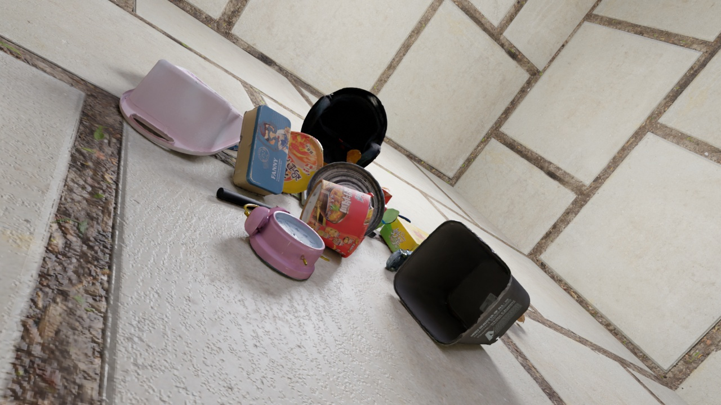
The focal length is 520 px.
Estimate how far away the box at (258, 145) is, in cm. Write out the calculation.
Edge pixels: (270, 108), (255, 193)
Real size ≈ 17.0 cm
Size in pixels = √((270 - 255)² + (193 - 108)²) = 86 px
Distance from the camera = focal length · real size / size in pixels = 520 · 17.0 / 86 = 102.8 cm
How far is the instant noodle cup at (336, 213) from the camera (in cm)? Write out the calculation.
Edge pixels: (303, 205), (367, 228)
Real size ≈ 13.2 cm
Size in pixels = √((367 - 303)² + (228 - 205)²) = 68 px
Distance from the camera = focal length · real size / size in pixels = 520 · 13.2 / 68 = 100.9 cm
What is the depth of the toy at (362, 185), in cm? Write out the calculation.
Edge pixels: (319, 169), (383, 225)
Real size ≈ 22.0 cm
Size in pixels = √((383 - 319)² + (225 - 169)²) = 85 px
Distance from the camera = focal length · real size / size in pixels = 520 · 22.0 / 85 = 134.6 cm
